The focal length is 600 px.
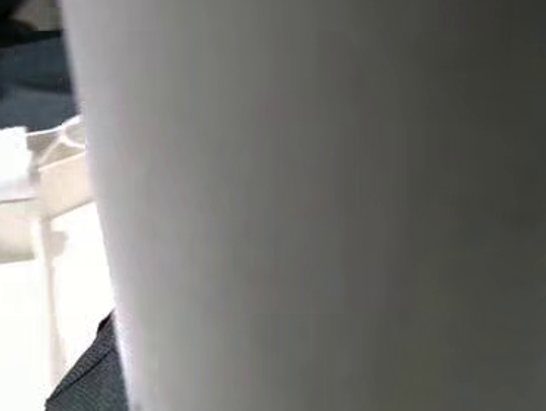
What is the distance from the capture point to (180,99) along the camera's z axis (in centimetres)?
4.4

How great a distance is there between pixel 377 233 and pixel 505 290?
0.011m

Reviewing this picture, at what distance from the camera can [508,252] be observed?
4.5cm

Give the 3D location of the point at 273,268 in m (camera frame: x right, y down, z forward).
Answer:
(0.000, 0.005, 0.048)

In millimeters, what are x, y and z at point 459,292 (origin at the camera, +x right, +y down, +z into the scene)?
(14, 7, 47)

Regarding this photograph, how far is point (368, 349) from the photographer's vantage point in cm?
5.0

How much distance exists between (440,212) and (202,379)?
27mm

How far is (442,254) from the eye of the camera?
4.5cm

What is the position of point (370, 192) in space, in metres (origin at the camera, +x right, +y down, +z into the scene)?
(0.007, -0.001, 0.044)

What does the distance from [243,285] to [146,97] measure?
1.7 centimetres

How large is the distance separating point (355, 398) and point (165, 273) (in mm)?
20

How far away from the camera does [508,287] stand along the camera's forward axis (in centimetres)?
4.7

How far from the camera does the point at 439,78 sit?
1.56 inches

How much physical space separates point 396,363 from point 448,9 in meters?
0.029

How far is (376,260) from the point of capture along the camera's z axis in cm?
4.6

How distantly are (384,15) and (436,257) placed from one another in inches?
0.73

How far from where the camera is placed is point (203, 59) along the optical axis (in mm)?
42

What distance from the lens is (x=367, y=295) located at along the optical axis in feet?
0.156
